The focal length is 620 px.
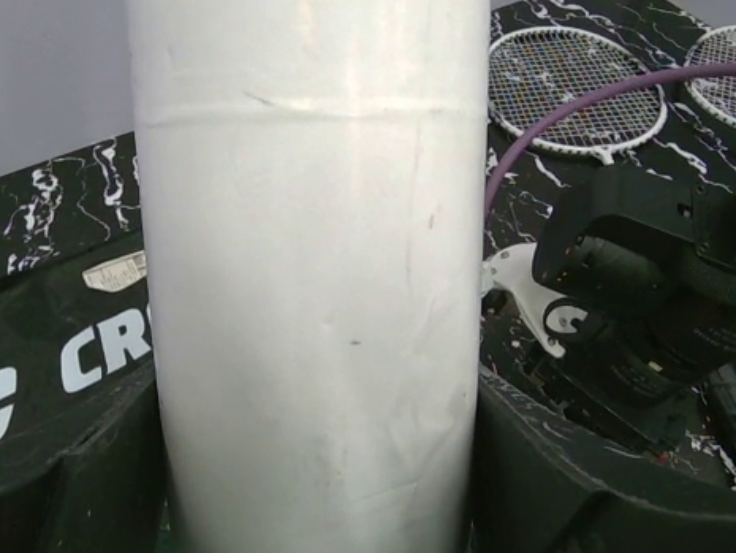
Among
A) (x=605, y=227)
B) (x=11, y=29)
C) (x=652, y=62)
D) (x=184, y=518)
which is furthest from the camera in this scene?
(x=652, y=62)

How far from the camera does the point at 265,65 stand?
3.39 inches

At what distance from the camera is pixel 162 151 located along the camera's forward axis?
0.096 m

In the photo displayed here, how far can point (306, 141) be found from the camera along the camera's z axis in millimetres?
88

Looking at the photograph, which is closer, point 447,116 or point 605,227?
point 447,116

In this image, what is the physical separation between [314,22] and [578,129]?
67.3 centimetres

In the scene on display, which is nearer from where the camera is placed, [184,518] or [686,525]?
[686,525]

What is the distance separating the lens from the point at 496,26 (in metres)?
0.834

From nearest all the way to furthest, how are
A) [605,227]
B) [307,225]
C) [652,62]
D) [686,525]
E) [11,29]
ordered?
[686,525], [307,225], [605,227], [11,29], [652,62]

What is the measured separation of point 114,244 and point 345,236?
550mm

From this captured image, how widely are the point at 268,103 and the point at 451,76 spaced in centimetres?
2.9

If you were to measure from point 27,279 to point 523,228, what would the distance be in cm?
47.4

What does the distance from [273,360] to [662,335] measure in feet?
0.939

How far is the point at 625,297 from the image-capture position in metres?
0.307

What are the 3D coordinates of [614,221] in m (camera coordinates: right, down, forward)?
(0.110, -0.025, 0.285)

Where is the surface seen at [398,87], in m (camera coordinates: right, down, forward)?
(0.004, -0.027, 0.091)

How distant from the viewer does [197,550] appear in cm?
11.0

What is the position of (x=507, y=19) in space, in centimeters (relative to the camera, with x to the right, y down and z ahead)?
(18.4, -34.1, 84.1)

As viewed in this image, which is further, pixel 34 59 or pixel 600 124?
pixel 600 124

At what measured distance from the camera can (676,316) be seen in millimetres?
315

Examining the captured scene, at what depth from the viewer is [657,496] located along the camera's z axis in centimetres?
7.7

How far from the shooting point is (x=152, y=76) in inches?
3.71
